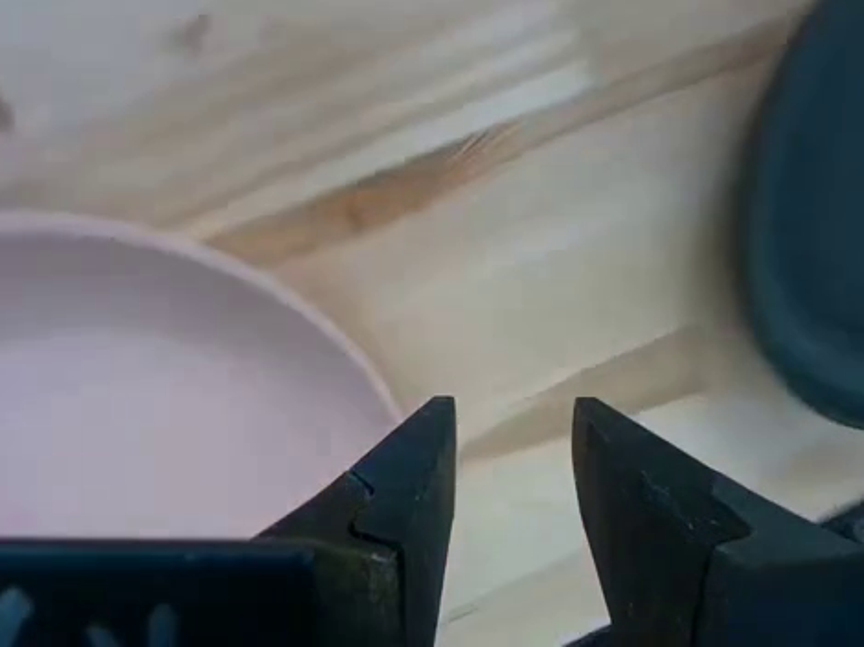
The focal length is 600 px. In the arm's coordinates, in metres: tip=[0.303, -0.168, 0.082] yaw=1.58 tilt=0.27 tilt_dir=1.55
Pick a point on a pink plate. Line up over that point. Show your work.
Pink plate: pixel (125, 397)
Spot straight below the gripper: (423, 284)
Error right in the image ≈ -0.094 m
Error up in the image ≈ -0.030 m
Image right, in the arm's axes = (cos(yaw), sin(yaw)) = (cos(1.58), sin(1.58)) = (-0.009, 1.000)
Image up, in the arm's axes = (-sin(yaw), cos(yaw)) = (-1.000, -0.009)
Move = error right × image right + error up × image up = -0.094 × (-0.009, 1.000) + (-0.030) × (-1.000, -0.009) = (0.031, -0.094) m
New position = tip + move = (0.303, -0.168) + (0.031, -0.094) = (0.334, -0.262) m
Length of the move = √(0.031² + (-0.094)²) = 0.099 m
Lined up to begin with (within 0.02 m)? 0.099 ≥ 0.02, so no
